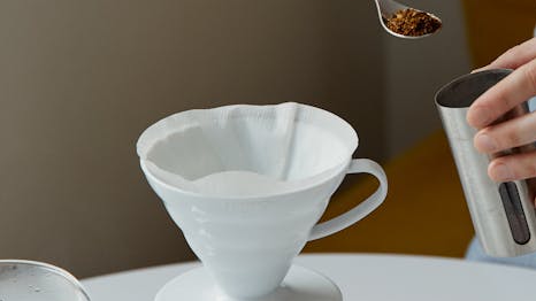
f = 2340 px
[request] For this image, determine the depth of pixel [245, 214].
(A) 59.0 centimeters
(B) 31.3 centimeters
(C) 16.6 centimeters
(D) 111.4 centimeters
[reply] D
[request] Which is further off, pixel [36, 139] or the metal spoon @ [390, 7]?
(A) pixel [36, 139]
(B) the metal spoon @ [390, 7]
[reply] A
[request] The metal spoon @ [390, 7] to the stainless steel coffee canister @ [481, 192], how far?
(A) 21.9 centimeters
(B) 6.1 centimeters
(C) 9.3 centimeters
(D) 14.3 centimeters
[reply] D
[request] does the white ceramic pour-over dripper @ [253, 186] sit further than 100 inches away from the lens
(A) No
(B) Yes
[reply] A
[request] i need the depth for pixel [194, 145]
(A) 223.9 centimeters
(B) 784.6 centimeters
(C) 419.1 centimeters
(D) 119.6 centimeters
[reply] D
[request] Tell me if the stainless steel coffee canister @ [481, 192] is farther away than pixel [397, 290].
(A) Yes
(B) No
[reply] B
